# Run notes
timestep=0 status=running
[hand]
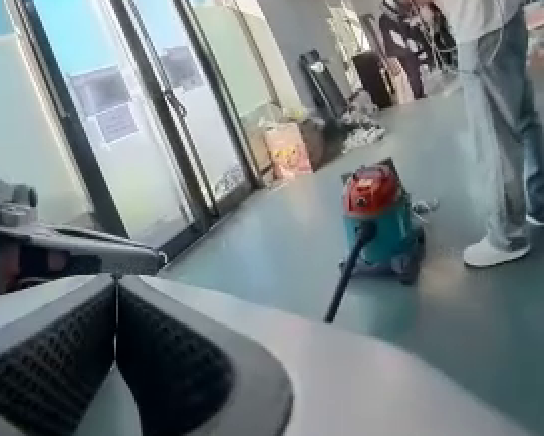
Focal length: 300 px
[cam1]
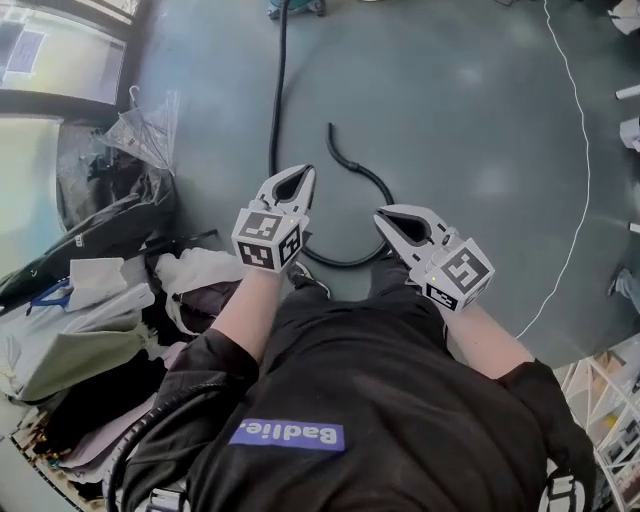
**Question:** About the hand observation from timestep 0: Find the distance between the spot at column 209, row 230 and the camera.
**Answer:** Seen from the camera, the spot at column 209, row 230 lies at a depth of 8.5 feet.

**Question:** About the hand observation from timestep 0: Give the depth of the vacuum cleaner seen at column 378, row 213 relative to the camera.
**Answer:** Relative to the camera, the vacuum cleaner seen at column 378, row 213 sits at a depth of 4.6 feet.

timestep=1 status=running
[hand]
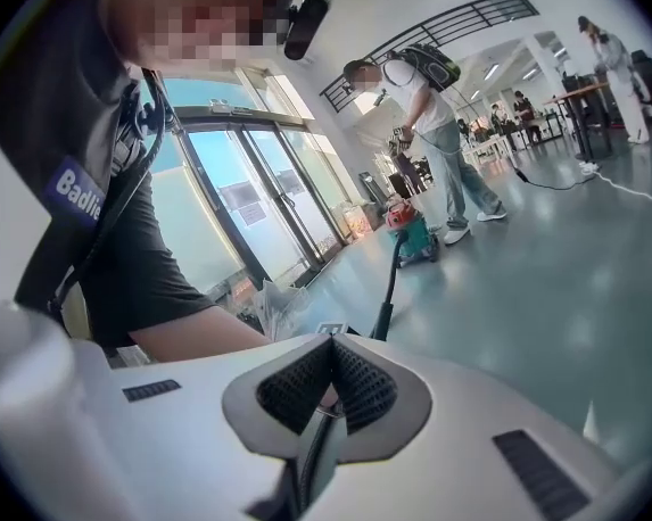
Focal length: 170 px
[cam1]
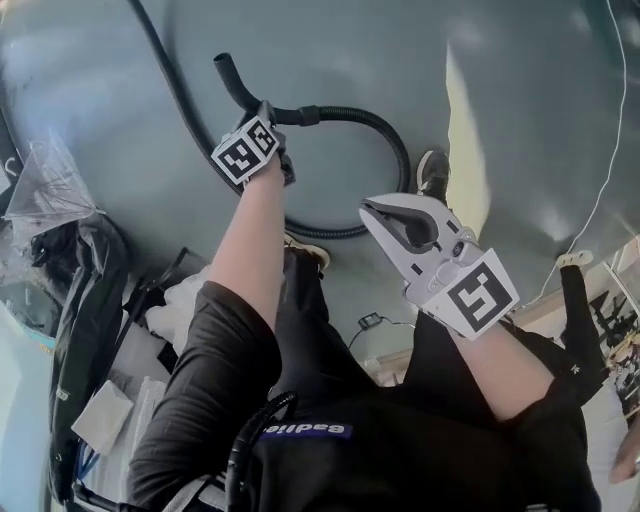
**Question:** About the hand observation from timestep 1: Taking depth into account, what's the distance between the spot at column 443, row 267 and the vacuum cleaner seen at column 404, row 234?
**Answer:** The distance from the spot at column 443, row 267 to the vacuum cleaner seen at column 404, row 234 is 1.2 feet.

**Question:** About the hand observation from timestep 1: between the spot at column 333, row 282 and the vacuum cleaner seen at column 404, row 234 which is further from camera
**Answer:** Ranking the spot at column 333, row 282 and the vacuum cleaner seen at column 404, row 234 by depth, the farther comes out as the spot at column 333, row 282.

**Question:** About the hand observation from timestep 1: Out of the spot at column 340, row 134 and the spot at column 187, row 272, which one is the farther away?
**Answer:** Between the spot at column 187, row 272 and the spot at column 340, row 134, the one that lies farther from the camera is the spot at column 340, row 134.

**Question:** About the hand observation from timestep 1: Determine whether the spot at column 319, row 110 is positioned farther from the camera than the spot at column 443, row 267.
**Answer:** yes

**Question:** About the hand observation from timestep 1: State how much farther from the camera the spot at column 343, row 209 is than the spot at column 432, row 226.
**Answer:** Behind the spot at column 432, row 226, at a greater camera distance, sits the spot at column 343, row 209, by 5.0 feet.

